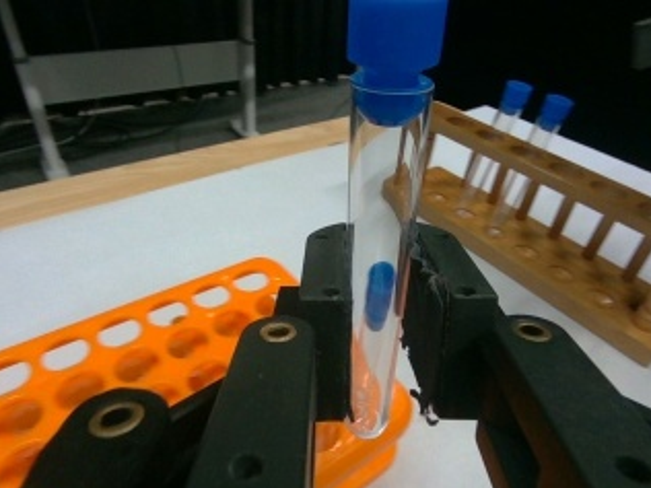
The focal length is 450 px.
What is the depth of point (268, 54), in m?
2.298
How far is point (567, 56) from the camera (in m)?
1.036
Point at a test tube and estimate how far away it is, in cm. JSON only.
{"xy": [559, 103], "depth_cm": 28.5}
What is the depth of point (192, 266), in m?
0.315
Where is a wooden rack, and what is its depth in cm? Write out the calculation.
Position in the image: (635, 311)
Edge pixels: (539, 295), (592, 174)
Apparent span = √((592 - 539)² + (295 - 174)²) = 132 px
Real span ≈ 8.9 cm
Distance = focal length · real span / apparent span = 450 · 8.9 / 132 = 30.3 cm
